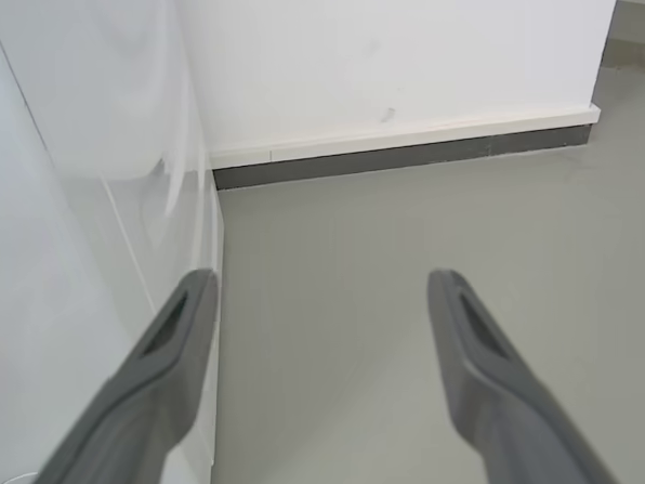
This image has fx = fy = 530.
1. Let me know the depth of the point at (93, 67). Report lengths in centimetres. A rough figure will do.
Roughly 33 cm from the viewpoint.
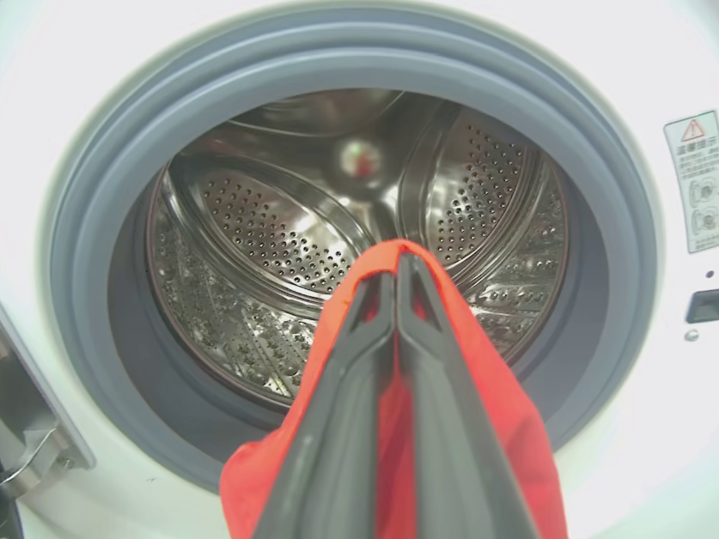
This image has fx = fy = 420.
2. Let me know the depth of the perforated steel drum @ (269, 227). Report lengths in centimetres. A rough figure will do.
Roughly 65 cm from the viewpoint.
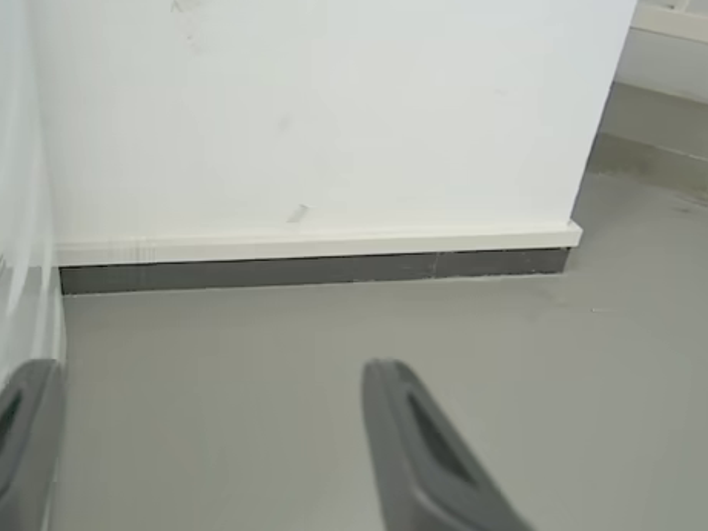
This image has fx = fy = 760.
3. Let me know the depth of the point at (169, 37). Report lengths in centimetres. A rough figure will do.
Roughly 83 cm from the viewpoint.
